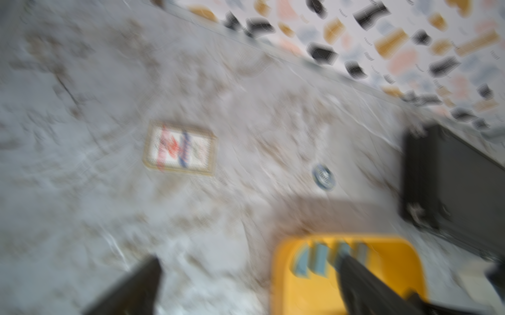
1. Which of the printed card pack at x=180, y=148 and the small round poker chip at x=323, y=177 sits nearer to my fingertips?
The printed card pack
